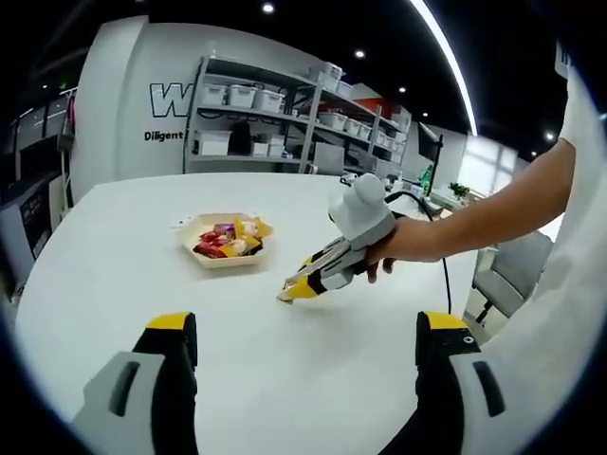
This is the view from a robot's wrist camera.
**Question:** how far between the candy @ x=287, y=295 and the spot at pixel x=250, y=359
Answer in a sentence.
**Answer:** The straight-line distance between the candy @ x=287, y=295 and the spot at pixel x=250, y=359 is 0.12 m.

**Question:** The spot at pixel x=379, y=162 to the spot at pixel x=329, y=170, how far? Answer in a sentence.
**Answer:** The distance of the spot at pixel x=379, y=162 from the spot at pixel x=329, y=170 is about 1.09 m.

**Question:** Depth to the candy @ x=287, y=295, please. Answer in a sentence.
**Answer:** Relative to the camera, the candy @ x=287, y=295 sits at a depth of 0.30 m.

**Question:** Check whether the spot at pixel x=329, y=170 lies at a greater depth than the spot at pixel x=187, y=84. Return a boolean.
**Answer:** true

